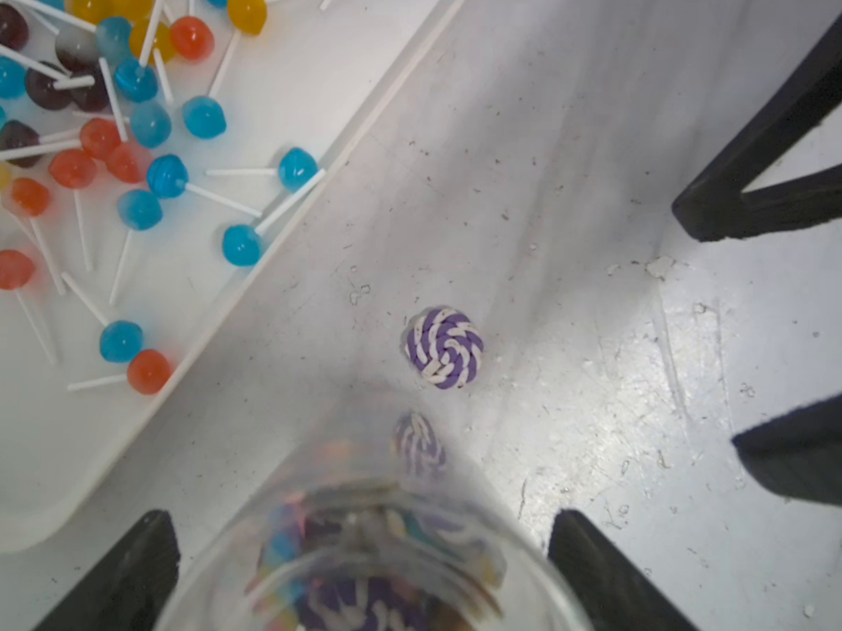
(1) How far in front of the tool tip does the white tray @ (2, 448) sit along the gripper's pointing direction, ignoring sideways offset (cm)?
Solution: Close to 6 centimetres.
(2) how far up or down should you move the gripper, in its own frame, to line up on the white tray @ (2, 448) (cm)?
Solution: It's 5 centimetres down.
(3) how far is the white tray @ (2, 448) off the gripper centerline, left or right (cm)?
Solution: About 13 centimetres to the left, I think.
